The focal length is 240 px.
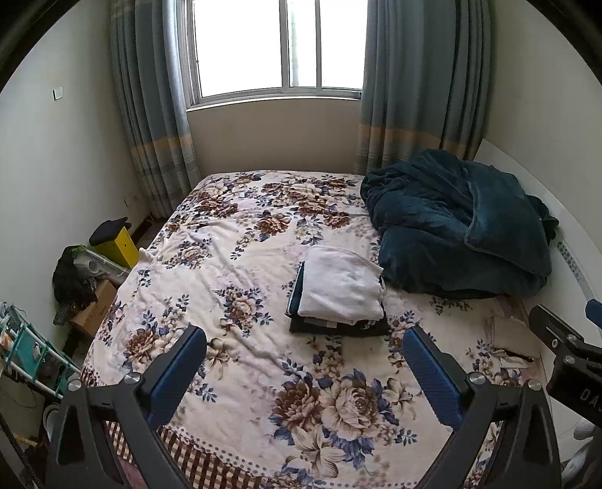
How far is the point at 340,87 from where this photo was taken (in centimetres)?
108.7

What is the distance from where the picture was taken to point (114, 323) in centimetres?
51.9

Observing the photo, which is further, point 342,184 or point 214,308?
point 342,184

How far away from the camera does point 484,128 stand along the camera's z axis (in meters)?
0.879

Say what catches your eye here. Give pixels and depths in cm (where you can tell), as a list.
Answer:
- bed (239, 273): 66.8 cm
- heaped dark teal blanket (456, 227): 56.4 cm
- window (276, 44)

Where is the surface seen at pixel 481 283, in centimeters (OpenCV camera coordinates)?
(51.3, 10.3, 53.5)

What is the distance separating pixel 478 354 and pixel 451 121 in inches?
41.47

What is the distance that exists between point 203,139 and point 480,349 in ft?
5.167

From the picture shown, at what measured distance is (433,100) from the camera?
905mm

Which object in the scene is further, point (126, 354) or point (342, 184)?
point (342, 184)

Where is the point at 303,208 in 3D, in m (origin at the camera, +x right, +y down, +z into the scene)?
(0.009, -0.138, 0.918)

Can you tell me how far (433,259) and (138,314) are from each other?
831 mm

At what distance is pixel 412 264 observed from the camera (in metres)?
0.600

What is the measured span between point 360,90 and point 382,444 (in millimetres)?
1431

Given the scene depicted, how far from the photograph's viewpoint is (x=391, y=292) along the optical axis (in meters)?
0.620

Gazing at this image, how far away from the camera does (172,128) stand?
1080mm

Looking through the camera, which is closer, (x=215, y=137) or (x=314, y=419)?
(x=314, y=419)

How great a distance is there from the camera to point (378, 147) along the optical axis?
1.109 meters
